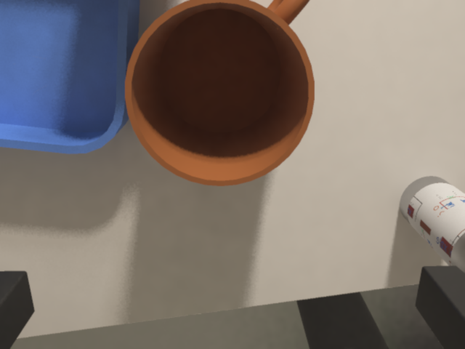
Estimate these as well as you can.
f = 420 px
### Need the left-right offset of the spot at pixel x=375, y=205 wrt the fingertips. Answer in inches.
Best guess: 4.8 inches right.

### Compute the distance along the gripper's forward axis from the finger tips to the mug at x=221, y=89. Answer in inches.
That'd be 8.4 inches.

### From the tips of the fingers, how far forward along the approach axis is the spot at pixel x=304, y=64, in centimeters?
I'd say 11.6 centimeters.

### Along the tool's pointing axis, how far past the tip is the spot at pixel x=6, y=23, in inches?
Close to 8.4 inches.

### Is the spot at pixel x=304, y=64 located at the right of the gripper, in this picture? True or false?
True

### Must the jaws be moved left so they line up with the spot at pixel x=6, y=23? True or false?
True

